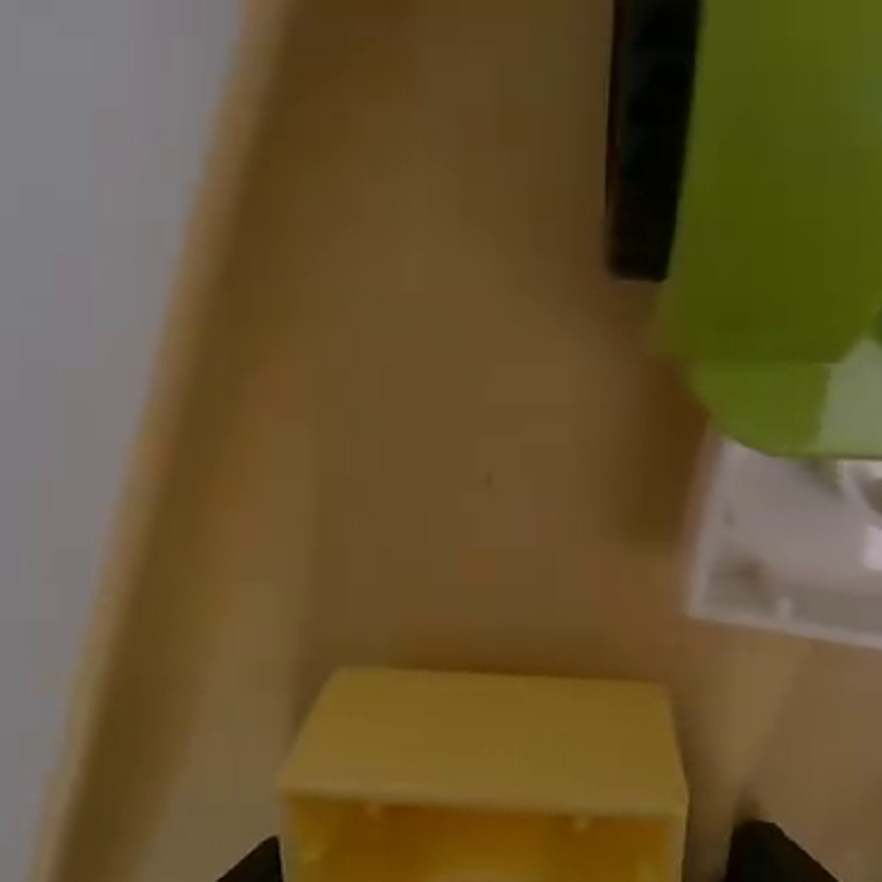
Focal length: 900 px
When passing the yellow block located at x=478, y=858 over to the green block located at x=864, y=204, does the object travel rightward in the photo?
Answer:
yes
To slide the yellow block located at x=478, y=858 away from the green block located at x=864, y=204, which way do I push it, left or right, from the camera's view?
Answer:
left
